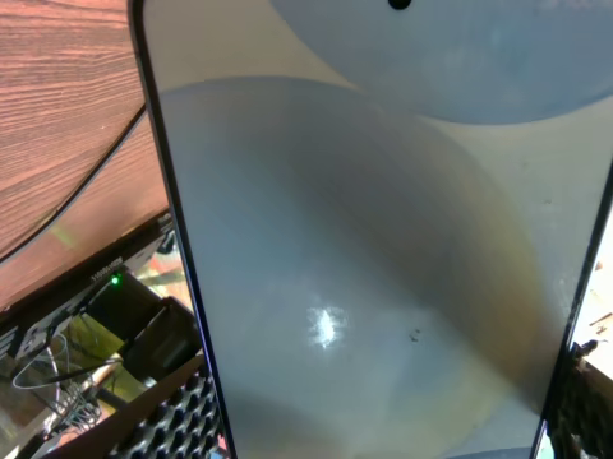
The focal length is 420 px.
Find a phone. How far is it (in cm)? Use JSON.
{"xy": [395, 133], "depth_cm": 6.5}
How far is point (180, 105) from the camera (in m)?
0.063
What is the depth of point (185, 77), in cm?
6.1
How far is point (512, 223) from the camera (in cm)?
7.1
